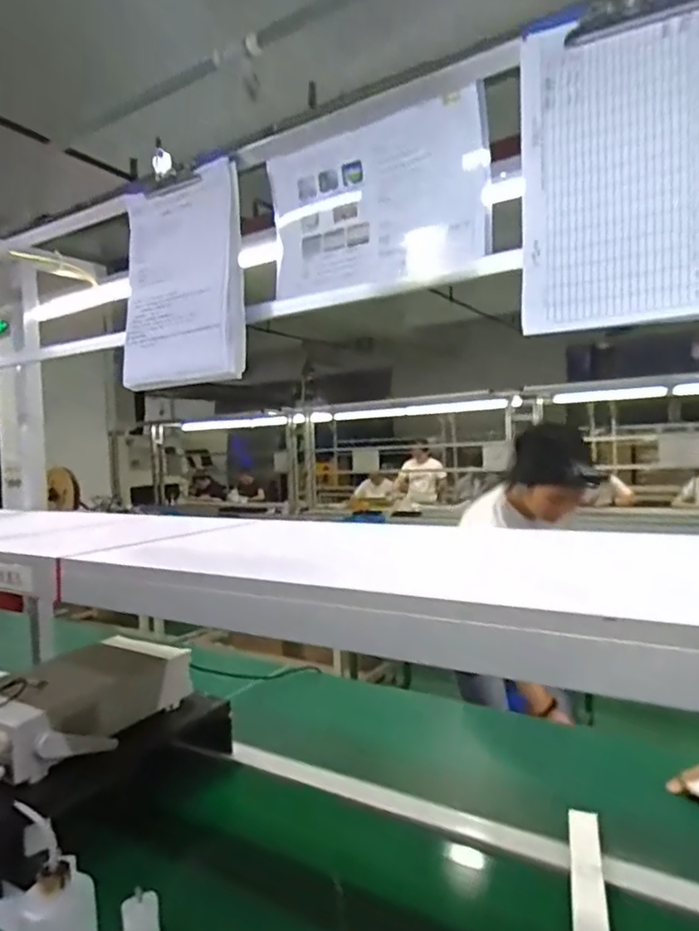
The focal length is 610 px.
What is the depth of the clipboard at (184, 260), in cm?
88.4
